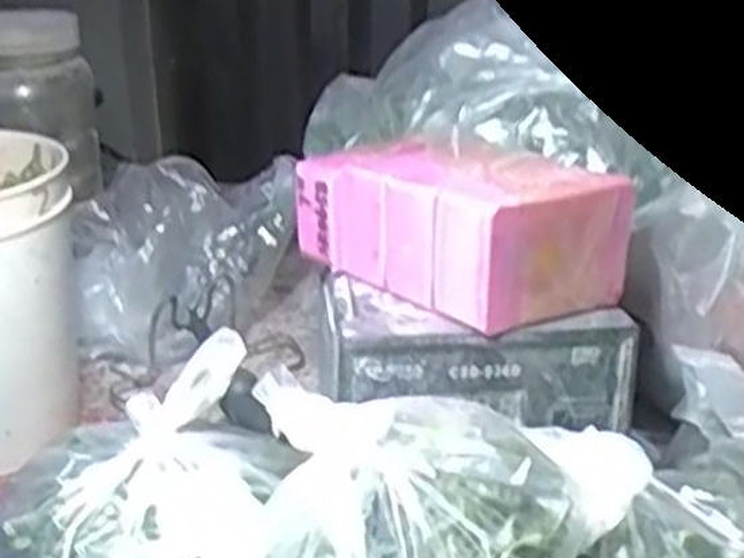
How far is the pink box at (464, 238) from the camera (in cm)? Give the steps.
Opposite edges: (295, 211), (628, 253)
Actual size ≈ 14.0 cm
Size in the image = √((628 - 295)² + (253 - 211)²) = 336 px
Focal length ≈ 1050 px
Distance = focal length · actual size / size in the image = 1050 · 14.0 / 336 = 43.8 cm
